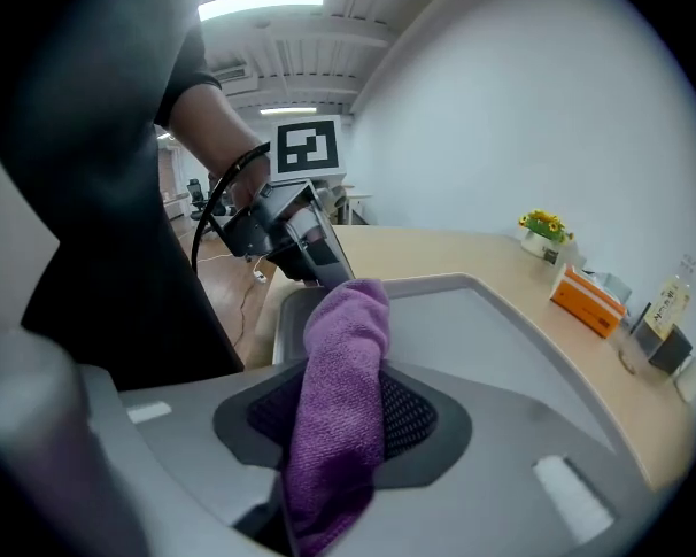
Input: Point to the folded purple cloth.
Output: (341,410)
